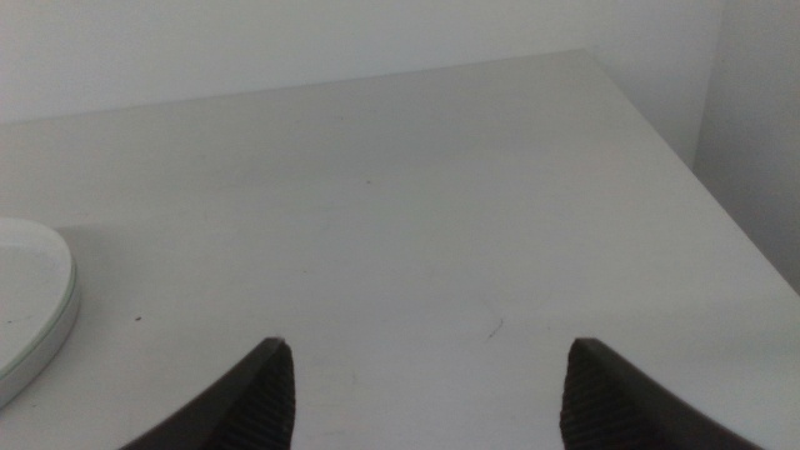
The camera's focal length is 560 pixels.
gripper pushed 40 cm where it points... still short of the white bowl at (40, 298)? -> no
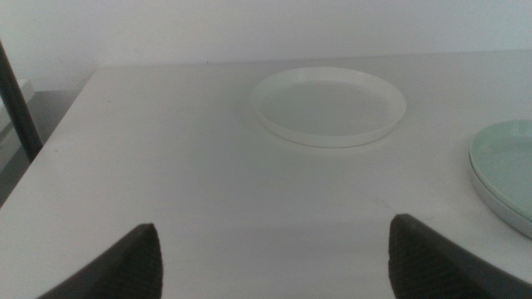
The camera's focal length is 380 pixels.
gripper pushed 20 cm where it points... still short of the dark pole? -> yes
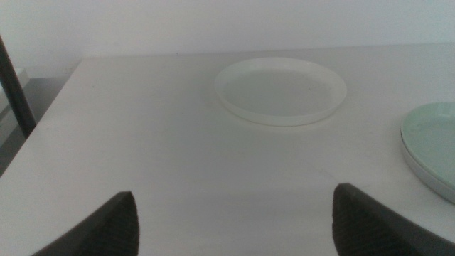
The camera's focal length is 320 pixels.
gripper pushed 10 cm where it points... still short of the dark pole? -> yes
